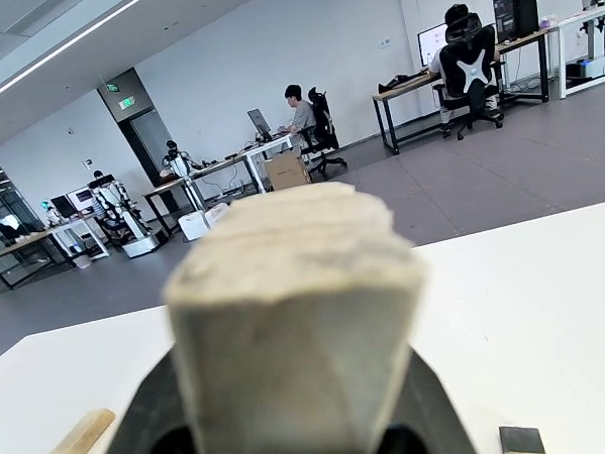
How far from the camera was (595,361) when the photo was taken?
8.71 inches

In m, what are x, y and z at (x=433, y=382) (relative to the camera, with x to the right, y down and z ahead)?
(0.028, 0.033, 0.062)

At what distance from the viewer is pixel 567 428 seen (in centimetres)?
19.4

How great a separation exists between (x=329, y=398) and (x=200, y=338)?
26mm

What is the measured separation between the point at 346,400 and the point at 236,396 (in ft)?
0.066

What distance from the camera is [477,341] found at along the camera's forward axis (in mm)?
277

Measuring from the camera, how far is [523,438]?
0.595 feet

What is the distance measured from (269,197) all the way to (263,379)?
0.050 m

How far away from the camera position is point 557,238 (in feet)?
1.151

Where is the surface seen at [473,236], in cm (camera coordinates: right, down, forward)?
(22.9, 1.4, 41.3)

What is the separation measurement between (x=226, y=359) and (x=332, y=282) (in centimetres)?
2.3

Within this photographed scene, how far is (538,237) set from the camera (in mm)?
363

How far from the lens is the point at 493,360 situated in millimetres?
256

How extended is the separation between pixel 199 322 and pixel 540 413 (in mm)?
272

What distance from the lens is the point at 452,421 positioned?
0.182ft

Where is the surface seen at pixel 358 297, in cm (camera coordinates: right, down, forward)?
(1.0, 1.2, 5.2)

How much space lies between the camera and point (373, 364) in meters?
0.054

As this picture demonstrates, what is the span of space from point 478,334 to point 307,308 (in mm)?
298
